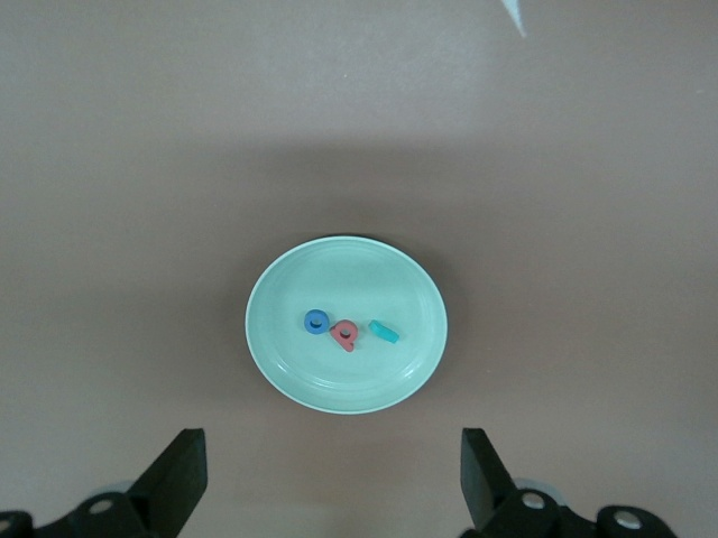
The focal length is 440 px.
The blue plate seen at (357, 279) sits 271 millimeters from the gripper's fingertips.
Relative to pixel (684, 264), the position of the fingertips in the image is lower.
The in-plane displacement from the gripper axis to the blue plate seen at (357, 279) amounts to 5 millimeters right and 33 millimeters up.
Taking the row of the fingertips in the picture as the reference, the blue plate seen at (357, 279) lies above it.
